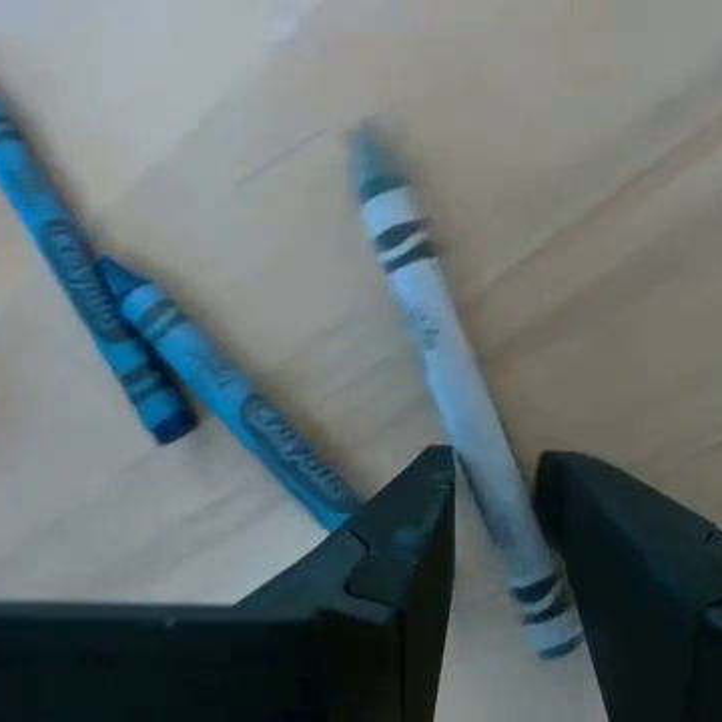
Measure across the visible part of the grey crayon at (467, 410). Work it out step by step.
Real size ~ 9.2 cm
Edge pixels: (357, 129), (563, 653)
Size in the image = sqrt((563 - 357)**2 + (653 - 129)**2) = 563 px
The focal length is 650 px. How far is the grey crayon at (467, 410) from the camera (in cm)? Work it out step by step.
Depth = focal length * real size / size in the image = 650 * 9.2 / 563 = 10.6 cm
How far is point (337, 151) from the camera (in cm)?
10.7
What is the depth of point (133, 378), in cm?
12.3
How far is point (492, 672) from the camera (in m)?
0.112
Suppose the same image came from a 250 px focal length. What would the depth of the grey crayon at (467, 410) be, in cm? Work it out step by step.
Depth = focal length * real size / size in the image = 250 * 9.2 / 563 = 4.1 cm
